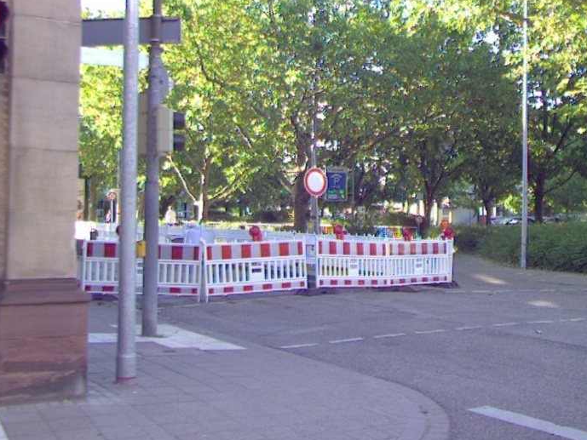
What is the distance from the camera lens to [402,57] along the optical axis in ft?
110

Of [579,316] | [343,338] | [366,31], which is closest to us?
[343,338]

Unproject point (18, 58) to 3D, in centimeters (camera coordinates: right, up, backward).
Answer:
(-213, 121, -655)

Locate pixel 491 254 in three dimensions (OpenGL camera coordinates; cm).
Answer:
(713, -119, -3004)

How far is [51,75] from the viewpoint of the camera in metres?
6.68

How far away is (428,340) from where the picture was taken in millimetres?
10039

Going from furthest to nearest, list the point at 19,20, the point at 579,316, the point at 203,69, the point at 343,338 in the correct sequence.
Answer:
the point at 203,69 > the point at 579,316 > the point at 343,338 > the point at 19,20

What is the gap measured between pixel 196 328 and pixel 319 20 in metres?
23.9

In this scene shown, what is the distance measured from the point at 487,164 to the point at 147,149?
42.0 meters

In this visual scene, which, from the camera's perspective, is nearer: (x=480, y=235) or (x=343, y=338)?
(x=343, y=338)

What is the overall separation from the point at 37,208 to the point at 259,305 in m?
7.12

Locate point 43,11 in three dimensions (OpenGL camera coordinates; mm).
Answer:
(-1974, 1583, -6639)

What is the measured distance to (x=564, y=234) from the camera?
25531 millimetres

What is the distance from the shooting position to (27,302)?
6.60 m

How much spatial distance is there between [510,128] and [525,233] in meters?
15.6

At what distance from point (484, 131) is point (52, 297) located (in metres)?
38.5

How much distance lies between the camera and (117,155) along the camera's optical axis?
7.46 meters

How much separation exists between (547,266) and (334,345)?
16.5 m

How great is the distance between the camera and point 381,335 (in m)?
10.5

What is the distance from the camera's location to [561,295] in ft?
51.3

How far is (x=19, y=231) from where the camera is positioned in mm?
6640

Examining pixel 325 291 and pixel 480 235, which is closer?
pixel 325 291
